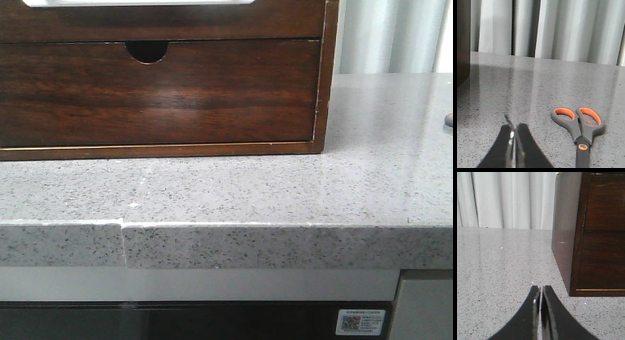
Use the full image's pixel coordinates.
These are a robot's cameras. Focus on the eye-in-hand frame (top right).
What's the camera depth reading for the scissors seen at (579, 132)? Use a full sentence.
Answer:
The image puts the scissors seen at (579, 132) at a depth of 333 mm.
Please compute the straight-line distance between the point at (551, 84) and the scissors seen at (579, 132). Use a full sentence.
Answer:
The direct distance between the point at (551, 84) and the scissors seen at (579, 132) works out to 215 mm.
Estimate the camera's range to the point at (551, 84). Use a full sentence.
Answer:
The point at (551, 84) sits 537 mm from the camera.
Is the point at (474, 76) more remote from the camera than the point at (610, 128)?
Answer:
yes
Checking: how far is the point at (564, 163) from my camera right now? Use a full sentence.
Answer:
The point at (564, 163) lies at roughly 284 mm from the camera.
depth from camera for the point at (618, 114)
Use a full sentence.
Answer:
The image puts the point at (618, 114) at a depth of 430 mm.
